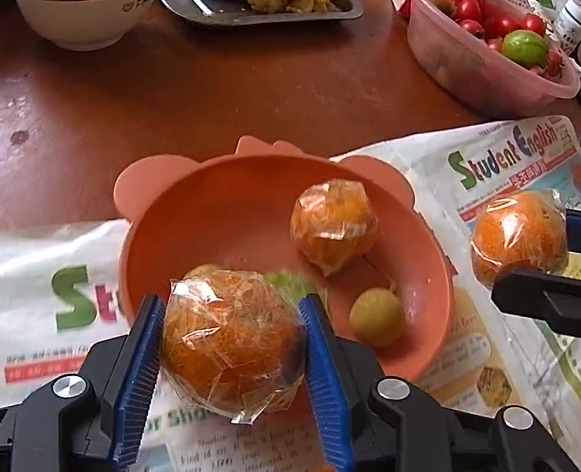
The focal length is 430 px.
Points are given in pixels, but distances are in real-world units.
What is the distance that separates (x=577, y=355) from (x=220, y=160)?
269 millimetres

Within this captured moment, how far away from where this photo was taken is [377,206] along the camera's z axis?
0.233 m

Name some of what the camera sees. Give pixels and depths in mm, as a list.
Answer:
- small brown fruit (377, 316): 187 mm
- round brown table (7, 124): 219 mm
- orange plate (209, 207): 210 mm

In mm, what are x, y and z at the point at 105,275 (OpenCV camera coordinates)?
(-84, 19, 183)

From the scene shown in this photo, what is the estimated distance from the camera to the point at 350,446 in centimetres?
7.3

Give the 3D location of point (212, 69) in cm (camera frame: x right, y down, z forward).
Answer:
(-5.6, -12.4, 29.8)

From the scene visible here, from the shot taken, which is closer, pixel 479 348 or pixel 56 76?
pixel 479 348

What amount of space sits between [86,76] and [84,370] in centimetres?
24.7

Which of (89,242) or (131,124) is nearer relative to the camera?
(89,242)

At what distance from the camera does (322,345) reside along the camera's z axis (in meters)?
0.101

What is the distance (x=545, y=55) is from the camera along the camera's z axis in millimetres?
326

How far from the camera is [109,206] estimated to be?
0.688ft

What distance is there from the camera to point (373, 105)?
325 millimetres

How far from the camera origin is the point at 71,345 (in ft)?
0.528

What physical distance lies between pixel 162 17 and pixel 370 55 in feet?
0.632

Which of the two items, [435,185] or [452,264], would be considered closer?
[452,264]

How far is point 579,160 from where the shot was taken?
386mm

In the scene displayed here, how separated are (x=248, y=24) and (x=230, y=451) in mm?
305
